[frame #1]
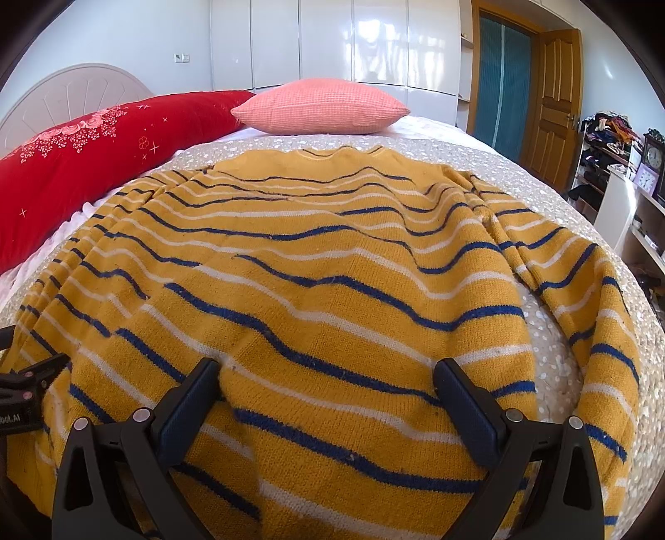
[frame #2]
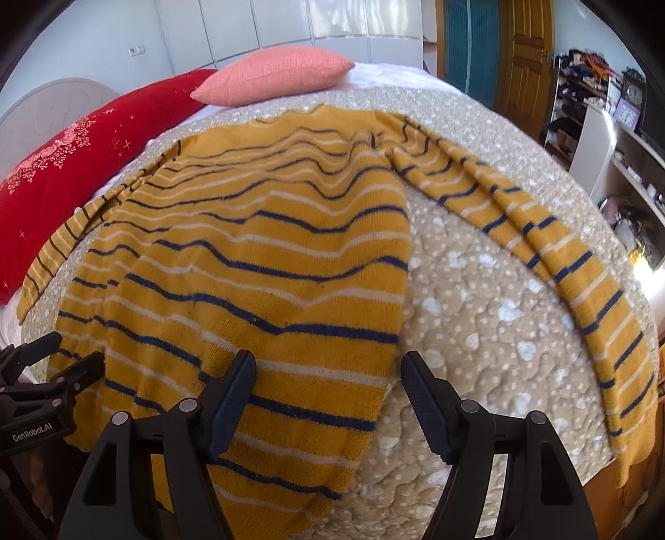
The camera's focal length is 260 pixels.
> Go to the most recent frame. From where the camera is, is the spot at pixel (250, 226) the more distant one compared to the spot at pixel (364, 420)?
yes
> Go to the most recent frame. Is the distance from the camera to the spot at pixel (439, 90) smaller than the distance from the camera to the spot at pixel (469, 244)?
no
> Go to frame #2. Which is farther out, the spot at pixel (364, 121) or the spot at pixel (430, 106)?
It would be the spot at pixel (430, 106).
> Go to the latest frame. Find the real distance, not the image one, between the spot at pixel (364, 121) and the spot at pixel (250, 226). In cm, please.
I get 24.6 cm.
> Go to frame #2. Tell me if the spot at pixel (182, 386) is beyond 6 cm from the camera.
yes
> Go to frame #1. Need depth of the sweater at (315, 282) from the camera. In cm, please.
Depth: 13.3 cm.
